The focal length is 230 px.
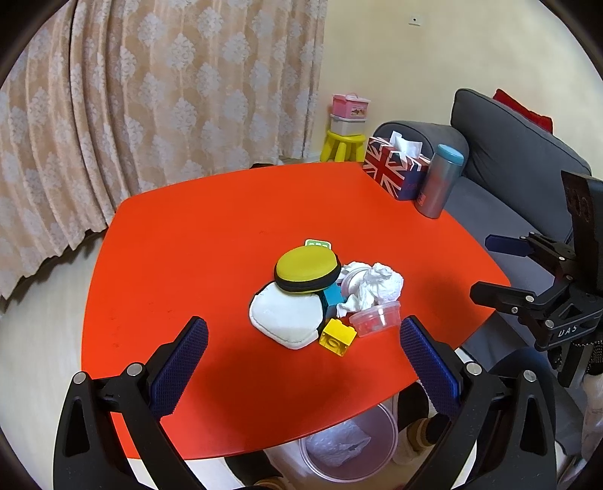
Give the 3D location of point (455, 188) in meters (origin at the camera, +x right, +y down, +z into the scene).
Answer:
(0.565, -0.252, 0.710)

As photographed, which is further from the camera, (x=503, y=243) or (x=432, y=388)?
(x=503, y=243)

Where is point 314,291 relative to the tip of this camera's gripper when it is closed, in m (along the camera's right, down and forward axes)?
(0.011, 0.004, 0.120)

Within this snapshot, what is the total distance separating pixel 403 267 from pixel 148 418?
362 millimetres

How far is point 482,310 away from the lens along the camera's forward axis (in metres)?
0.29

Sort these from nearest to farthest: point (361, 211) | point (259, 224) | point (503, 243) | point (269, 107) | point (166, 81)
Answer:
1. point (503, 243)
2. point (259, 224)
3. point (361, 211)
4. point (166, 81)
5. point (269, 107)

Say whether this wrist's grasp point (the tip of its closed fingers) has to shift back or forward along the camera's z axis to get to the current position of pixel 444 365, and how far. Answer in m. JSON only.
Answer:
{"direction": "back", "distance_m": 0.063}

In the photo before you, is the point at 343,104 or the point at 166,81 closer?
the point at 166,81

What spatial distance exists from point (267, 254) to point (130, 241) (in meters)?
0.25

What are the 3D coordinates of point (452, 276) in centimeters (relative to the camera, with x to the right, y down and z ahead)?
(25.4, 3.5, 33.9)

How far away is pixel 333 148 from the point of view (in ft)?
5.18

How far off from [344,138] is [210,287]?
1.49 m

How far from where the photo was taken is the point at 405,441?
0.44 m

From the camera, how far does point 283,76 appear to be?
1.00 metres

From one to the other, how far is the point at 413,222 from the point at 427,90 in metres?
1.24

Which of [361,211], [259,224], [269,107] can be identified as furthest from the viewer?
[269,107]

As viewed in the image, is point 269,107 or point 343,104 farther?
point 343,104

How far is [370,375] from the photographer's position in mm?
223

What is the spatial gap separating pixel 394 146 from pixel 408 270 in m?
0.33

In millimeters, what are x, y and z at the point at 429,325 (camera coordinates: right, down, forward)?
(168, 95, 271)

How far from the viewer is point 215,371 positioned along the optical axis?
21.0cm

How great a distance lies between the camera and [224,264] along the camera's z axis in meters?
0.32

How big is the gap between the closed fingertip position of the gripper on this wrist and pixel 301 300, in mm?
138

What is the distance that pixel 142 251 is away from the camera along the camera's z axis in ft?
1.03

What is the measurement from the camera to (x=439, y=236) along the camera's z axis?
1.358ft

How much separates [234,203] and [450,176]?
17.07 inches

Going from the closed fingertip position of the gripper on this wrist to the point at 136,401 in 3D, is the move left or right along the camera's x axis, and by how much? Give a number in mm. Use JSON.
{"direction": "left", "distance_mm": 52}
